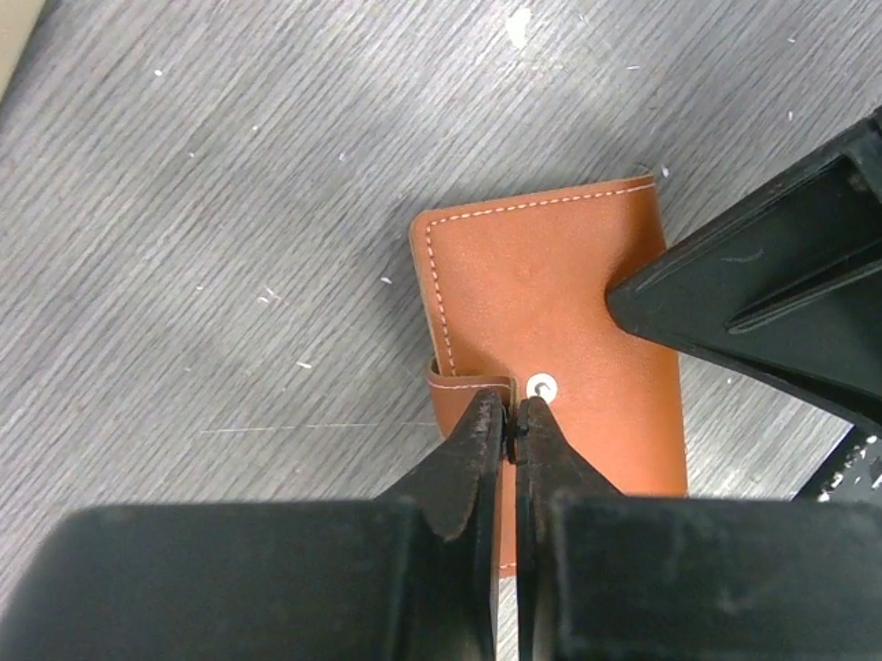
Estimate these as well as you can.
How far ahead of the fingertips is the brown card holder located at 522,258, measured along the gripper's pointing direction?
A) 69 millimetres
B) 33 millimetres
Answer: B) 33 millimetres
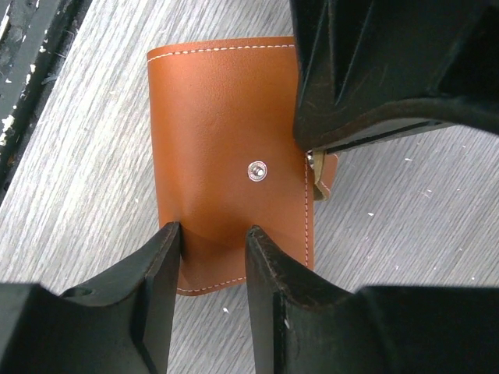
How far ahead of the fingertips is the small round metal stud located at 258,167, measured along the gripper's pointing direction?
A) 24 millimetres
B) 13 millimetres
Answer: B) 13 millimetres
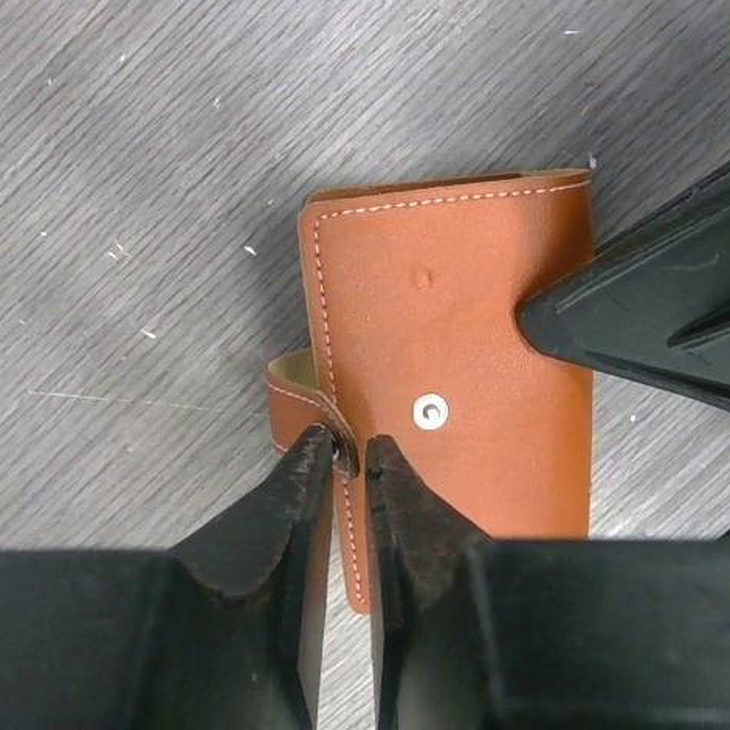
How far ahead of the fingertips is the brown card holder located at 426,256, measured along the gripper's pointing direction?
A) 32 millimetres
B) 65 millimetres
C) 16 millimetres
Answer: A) 32 millimetres
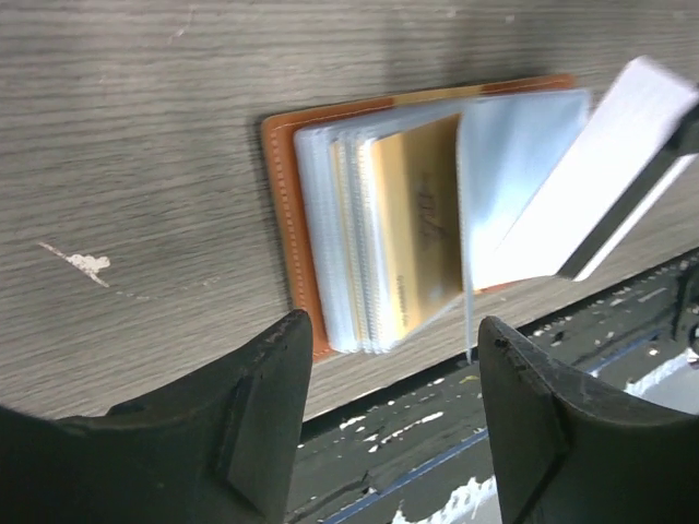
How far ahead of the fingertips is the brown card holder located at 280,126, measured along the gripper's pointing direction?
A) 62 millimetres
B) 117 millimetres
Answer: A) 62 millimetres
